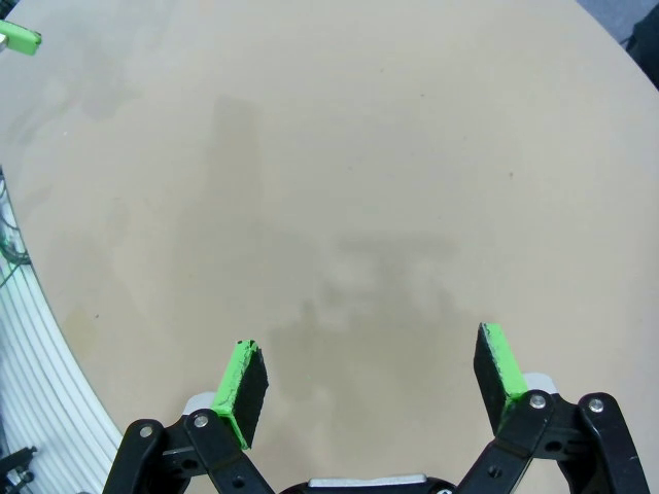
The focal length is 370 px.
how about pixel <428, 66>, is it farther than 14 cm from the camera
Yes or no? Yes
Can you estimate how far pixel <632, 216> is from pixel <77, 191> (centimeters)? ~48.9 cm
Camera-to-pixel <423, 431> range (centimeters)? ~24.2 cm
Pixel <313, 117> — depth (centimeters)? ~26.7 cm
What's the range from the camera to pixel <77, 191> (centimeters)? ~29.1 cm
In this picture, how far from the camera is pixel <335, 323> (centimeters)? ~25.4 cm
